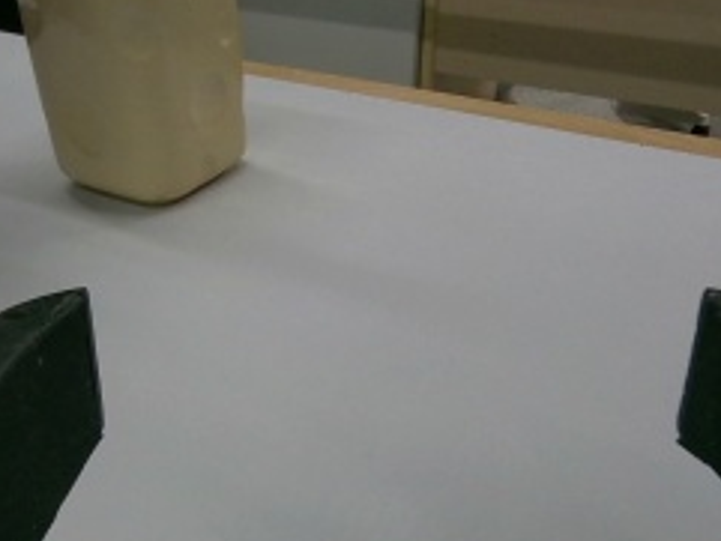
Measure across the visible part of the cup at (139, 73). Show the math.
Actual span ≈ 9.8 cm
Edges: (37, 85), (242, 62)
Apparent span = √((242 − 37)² + (85 − 62)²) = 206 px
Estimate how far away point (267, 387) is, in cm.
21.7
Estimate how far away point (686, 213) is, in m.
0.32
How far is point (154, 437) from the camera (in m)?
0.20
